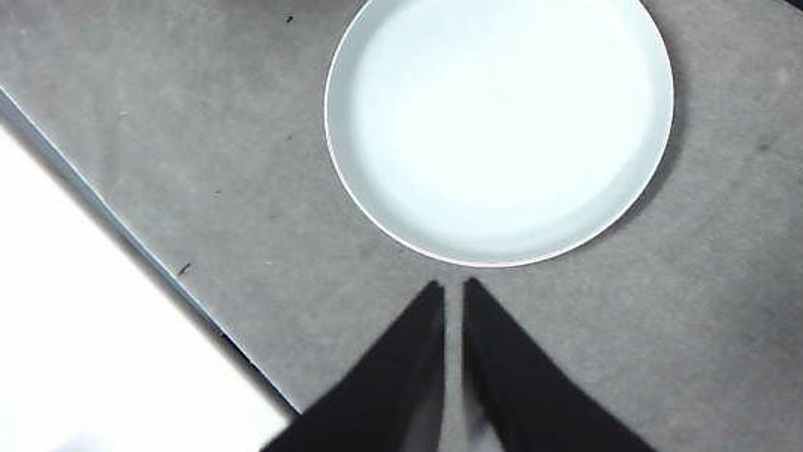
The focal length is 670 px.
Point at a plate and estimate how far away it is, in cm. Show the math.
Pixel: (500, 86)
Opposite edges: (325, 104), (672, 104)
Size in pixels = 672 − 325 = 347 px
True size ≈ 18.5 cm
Depth = focal length × true size / size in pixels = 670 × 18.5 / 347 = 35.7 cm
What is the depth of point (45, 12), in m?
0.44
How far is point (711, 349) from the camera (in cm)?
31.9
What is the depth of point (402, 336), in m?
0.10
